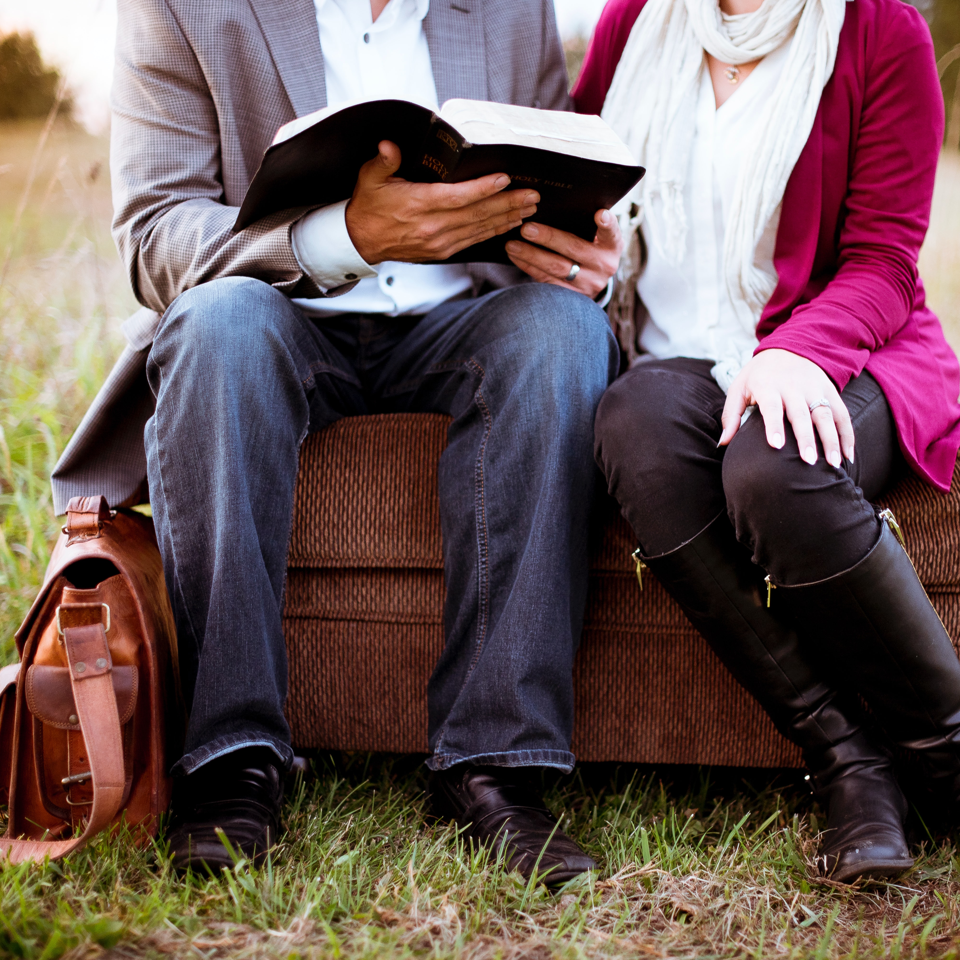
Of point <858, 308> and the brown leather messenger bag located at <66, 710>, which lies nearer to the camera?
brown leather messenger bag located at <66, 710>

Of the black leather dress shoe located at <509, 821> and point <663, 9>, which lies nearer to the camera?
black leather dress shoe located at <509, 821>

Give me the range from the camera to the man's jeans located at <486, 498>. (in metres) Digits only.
1.35

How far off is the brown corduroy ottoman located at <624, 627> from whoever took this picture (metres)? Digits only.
1.43

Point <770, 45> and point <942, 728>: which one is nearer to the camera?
point <942, 728>

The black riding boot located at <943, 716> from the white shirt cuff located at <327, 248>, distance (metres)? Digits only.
0.86

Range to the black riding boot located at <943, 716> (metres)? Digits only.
1.29

